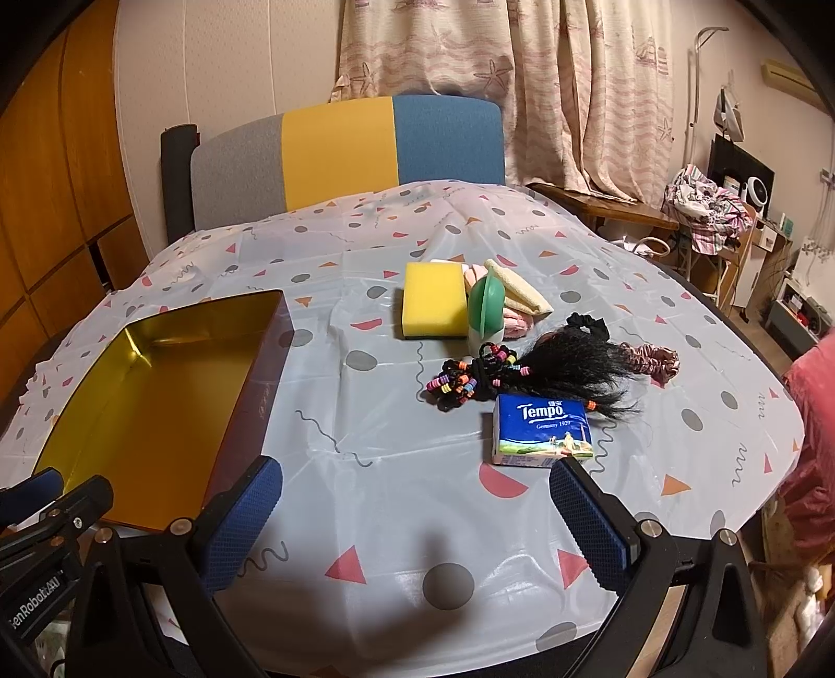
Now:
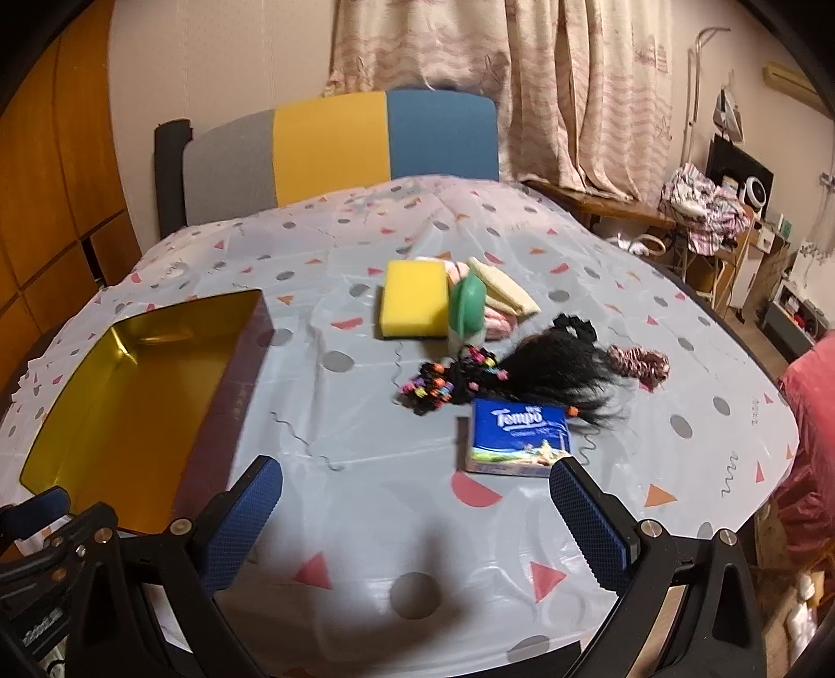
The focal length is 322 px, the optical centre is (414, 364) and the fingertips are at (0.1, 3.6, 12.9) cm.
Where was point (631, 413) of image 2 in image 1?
[645, 407]
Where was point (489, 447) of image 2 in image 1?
[515, 439]
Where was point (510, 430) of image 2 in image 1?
[535, 423]
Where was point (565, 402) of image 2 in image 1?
[583, 396]
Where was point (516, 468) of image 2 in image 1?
[541, 459]
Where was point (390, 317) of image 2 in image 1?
[410, 318]
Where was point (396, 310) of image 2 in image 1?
[417, 310]
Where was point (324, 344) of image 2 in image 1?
[346, 344]
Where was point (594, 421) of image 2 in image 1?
[611, 414]
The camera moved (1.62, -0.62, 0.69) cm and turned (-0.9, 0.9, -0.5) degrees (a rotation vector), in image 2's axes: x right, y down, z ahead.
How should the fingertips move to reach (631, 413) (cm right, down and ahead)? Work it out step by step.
Match in image 1: (645, 407)
Lens distortion: too large to triangulate
Depth by eye ≈ 25.1 cm
Right of the camera ≈ 20.5 cm
Down from the camera ≈ 4.6 cm
From the fingertips = (right, down, depth) - fingertips = (20.5, 4.6, 25.1) - (0.1, 3.6, 12.9) = (20.4, 1.0, 12.2) cm
Between the fingers? no
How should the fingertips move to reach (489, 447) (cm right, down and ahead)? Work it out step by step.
Match in image 1: (515, 439)
Lens distortion: too large to triangulate
Depth by eye ≈ 20.7 cm
Right of the camera ≈ 5.0 cm
Down from the camera ≈ 5.6 cm
From the fingertips = (right, down, depth) - fingertips = (5.0, 5.6, 20.7) - (0.1, 3.6, 12.9) = (4.9, 2.0, 7.8) cm
Between the fingers? no
